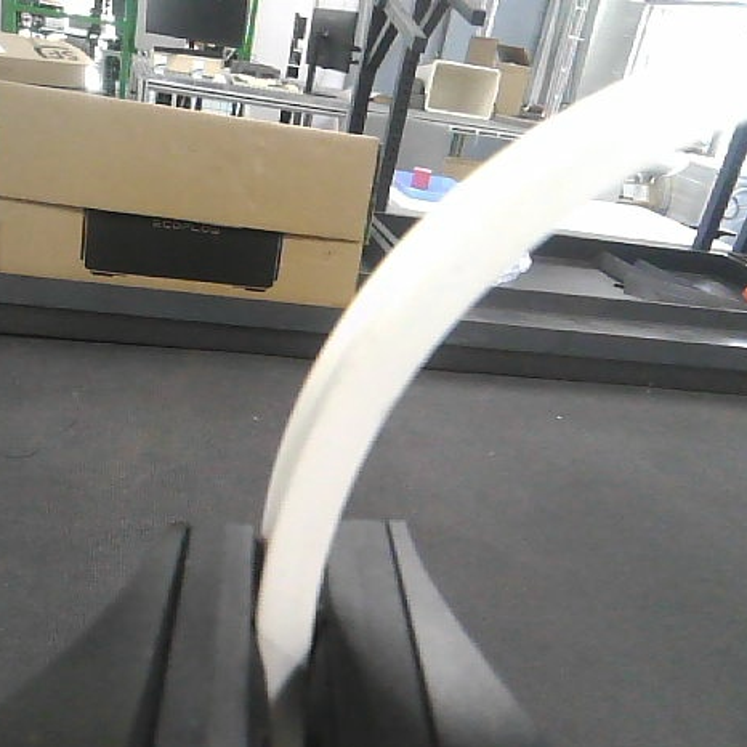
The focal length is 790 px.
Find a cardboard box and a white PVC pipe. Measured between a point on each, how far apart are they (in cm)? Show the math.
Cardboard box: at (170, 199), depth ≈ 92.8 cm
White PVC pipe: at (619, 129), depth ≈ 8.2 cm
Gap across the image ≈ 21.8 cm
Depth gap = 92.8 − 8.2 = 84.6 cm
Distance = √(gap across the image² + depth gap²) = √(21.8² + 84.6²) = 87.4 cm
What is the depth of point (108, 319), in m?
0.953
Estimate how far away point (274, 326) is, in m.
0.984
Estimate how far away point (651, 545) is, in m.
0.759
